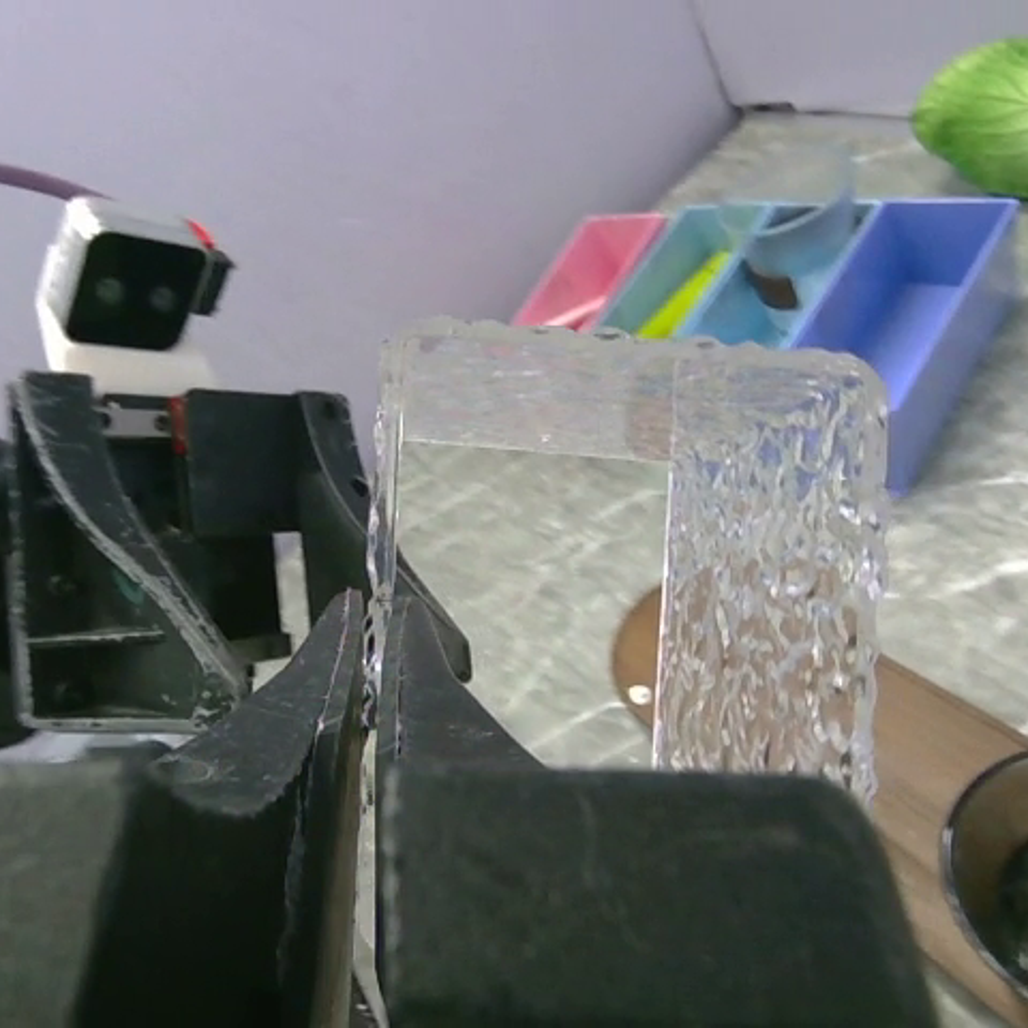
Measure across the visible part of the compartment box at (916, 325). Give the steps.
Physical size ≈ 9.4 cm
Endpoints: (833, 278), (977, 359)
Size in pixels = √((977 - 833)² + (359 - 278)²) = 165 px
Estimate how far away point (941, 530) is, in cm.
45.9
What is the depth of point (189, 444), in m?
0.270
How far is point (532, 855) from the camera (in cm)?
3.1
